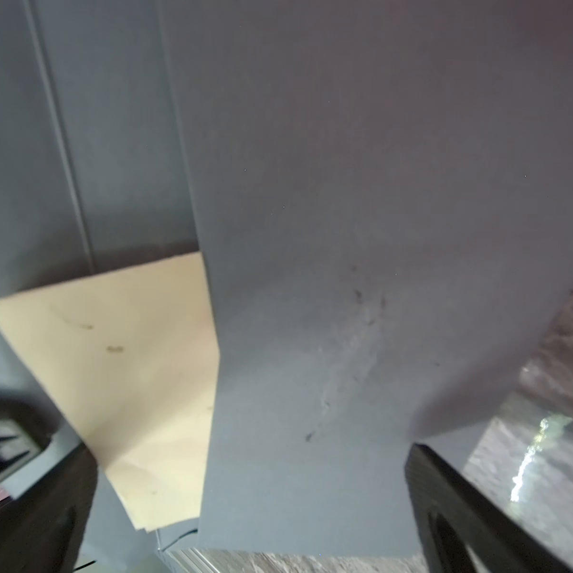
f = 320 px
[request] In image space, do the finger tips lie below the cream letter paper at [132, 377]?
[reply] yes
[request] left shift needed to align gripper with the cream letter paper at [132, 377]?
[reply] yes
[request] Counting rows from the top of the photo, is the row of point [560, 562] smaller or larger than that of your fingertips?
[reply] larger
